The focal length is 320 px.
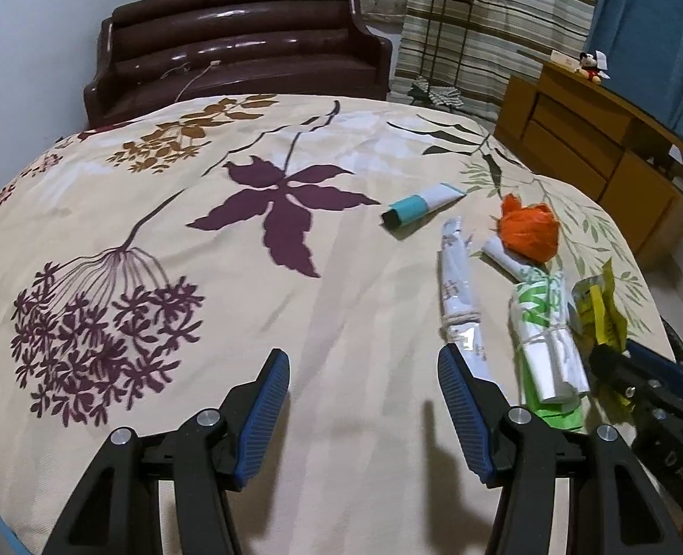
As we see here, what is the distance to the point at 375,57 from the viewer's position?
1675 millimetres

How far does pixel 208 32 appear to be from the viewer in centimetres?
152.5

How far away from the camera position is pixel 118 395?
0.116 m

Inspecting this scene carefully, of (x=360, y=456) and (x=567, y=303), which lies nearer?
(x=360, y=456)

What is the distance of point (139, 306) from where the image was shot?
150 millimetres

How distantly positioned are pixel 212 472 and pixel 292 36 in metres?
2.414

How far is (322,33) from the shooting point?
1799 mm

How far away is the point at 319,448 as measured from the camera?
11.5cm

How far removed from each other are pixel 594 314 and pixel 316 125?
12.96 inches

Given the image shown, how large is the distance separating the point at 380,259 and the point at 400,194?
71 millimetres

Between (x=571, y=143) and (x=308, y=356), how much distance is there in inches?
68.60

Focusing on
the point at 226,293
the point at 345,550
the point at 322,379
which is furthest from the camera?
the point at 226,293

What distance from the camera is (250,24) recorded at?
5.274ft

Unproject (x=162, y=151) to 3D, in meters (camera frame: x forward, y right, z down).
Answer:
(0.272, -0.186, -0.128)

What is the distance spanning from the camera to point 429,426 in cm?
12.3

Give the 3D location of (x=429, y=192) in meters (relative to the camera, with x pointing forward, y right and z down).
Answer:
(0.224, 0.064, -0.063)

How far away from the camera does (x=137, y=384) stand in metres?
0.122

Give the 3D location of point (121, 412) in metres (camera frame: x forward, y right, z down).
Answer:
(0.111, -0.103, 0.062)

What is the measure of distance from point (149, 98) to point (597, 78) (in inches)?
92.12

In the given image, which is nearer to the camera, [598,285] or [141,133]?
[598,285]

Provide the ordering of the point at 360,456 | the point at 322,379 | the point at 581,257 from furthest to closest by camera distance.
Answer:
the point at 581,257 → the point at 322,379 → the point at 360,456

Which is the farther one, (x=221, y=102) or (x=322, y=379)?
(x=221, y=102)

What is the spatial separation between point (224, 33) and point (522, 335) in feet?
7.844
